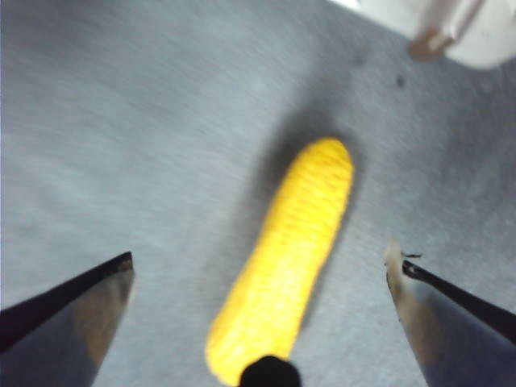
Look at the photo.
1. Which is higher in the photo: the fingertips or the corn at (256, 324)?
The fingertips
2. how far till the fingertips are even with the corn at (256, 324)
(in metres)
Roughly 0.027 m
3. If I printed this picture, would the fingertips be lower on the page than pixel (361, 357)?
No
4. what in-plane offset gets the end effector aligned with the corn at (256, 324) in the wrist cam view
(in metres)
0.004 m to the left / 0.052 m down
